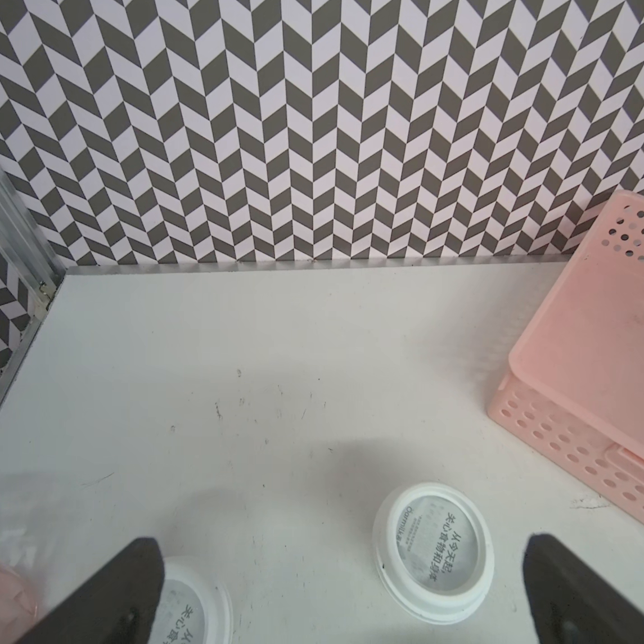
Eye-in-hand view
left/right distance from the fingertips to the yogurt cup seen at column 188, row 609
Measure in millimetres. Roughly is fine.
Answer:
Left by 71 millimetres
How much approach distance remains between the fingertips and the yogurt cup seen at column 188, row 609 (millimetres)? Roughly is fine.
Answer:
Approximately 53 millimetres
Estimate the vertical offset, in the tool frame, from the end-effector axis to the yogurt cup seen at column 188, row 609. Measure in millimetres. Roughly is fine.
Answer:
Down by 127 millimetres
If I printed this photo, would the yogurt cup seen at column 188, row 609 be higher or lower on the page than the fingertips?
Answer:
Lower
